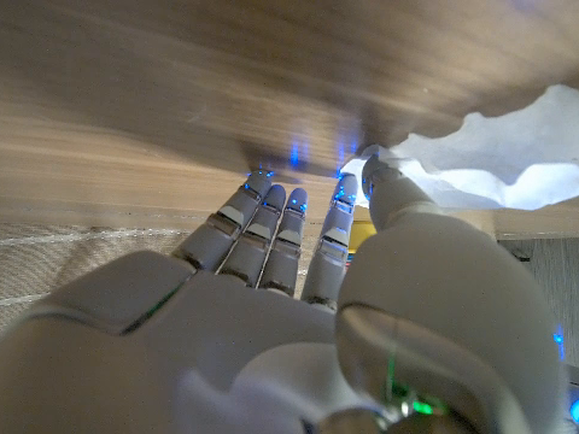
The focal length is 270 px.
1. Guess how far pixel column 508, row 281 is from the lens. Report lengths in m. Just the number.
0.053
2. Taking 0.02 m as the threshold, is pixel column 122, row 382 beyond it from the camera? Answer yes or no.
yes
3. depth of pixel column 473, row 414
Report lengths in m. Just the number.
0.045
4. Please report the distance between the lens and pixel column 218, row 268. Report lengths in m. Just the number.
0.099
